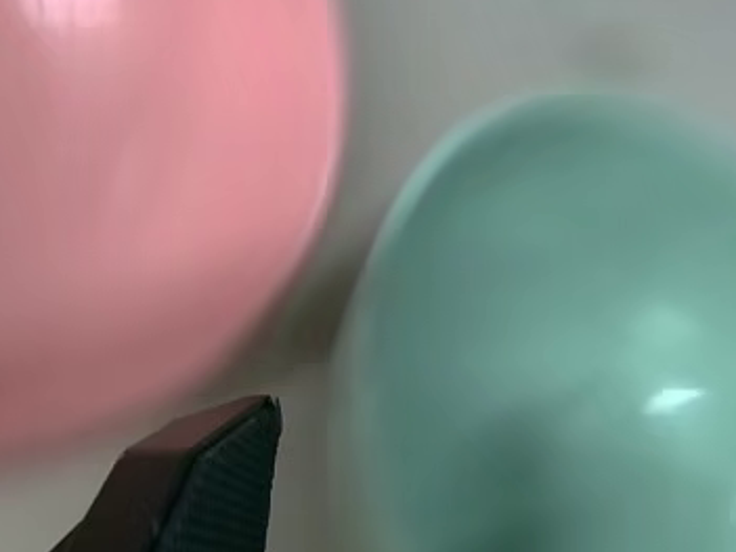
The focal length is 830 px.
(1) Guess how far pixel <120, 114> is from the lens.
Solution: 177 millimetres.
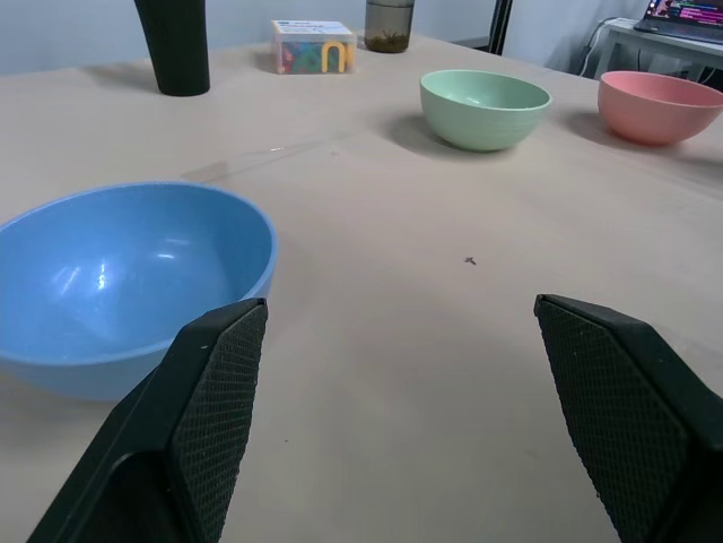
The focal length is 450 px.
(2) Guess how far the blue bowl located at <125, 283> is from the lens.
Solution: 259 millimetres.
